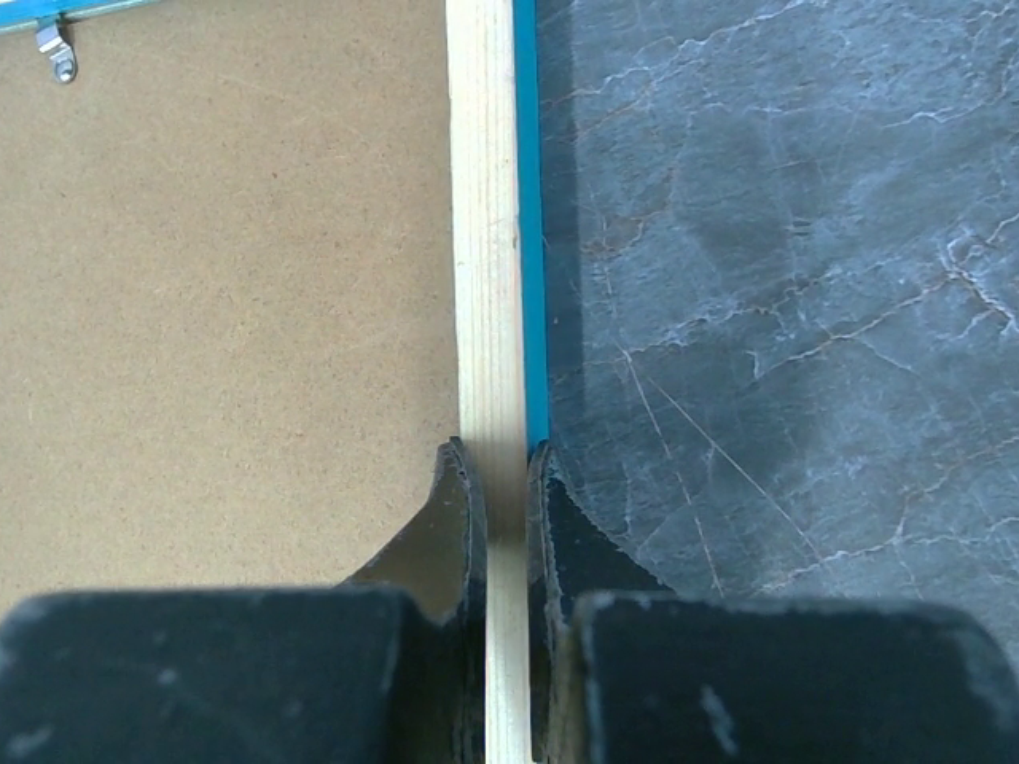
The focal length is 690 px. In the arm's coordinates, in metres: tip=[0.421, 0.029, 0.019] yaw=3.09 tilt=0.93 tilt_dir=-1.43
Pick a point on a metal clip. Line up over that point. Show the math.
Metal clip: at (53, 43)
Where the gripper would land: (522, 458)
Gap right in the picture ≈ -0.125 m
Gap up in the picture ≈ 0.106 m
Picture right, in the arm's axes = (cos(yaw), sin(yaw)) = (cos(3.09), sin(3.09)) = (-0.999, 0.052)
Picture up, in the arm's axes = (-sin(yaw), cos(yaw)) = (-0.052, -0.999)
Move = gap right × picture right + gap up × picture up = -0.125 × (-0.999, 0.052) + 0.106 × (-0.052, -0.999) = (0.119, -0.112) m
New position = tip + move = (0.421, 0.029) + (0.119, -0.112) = (0.540, -0.083) m
Length of the move = √(0.119² + (-0.112)²) = 0.163 m
Lined up already (within 0.02 m)? 0.163 ≥ 0.02, so no
